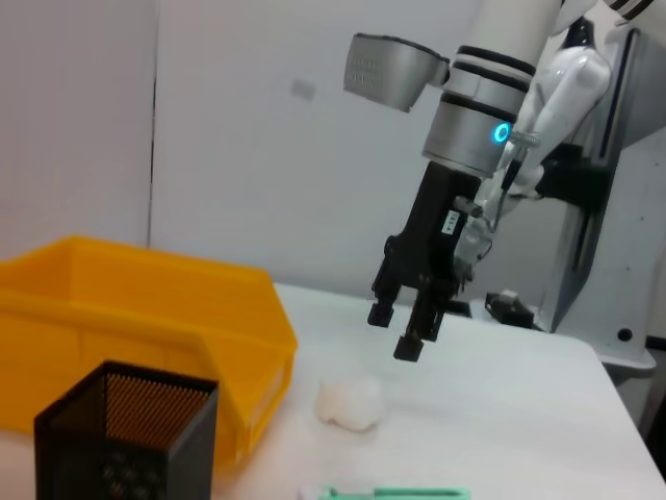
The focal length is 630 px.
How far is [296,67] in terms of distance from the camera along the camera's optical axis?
806mm

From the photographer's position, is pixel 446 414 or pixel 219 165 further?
pixel 219 165

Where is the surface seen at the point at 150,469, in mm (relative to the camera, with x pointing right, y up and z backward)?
(-84, -103, -304)

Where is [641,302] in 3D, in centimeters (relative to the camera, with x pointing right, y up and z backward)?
(96.1, -15.2, -195.3)

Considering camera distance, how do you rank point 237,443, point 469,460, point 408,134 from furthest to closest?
point 408,134 → point 469,460 → point 237,443

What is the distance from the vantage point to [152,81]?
819 mm

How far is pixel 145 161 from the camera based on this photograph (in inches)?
32.96

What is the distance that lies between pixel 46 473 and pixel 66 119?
1.406 ft

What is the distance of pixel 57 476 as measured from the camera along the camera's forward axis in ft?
1.039

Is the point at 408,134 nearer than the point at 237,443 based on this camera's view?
No

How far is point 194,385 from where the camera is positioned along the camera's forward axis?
369 mm

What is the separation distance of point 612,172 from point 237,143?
141.6 centimetres

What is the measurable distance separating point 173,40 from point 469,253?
140.3 centimetres

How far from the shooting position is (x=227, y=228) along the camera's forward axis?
0.873 metres

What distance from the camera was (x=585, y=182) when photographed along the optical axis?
1889 mm

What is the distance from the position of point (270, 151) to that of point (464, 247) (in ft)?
4.237

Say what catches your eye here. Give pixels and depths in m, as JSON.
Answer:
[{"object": "paper ball", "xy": [351, 403], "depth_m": 0.529}]

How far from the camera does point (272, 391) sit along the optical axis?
495 millimetres
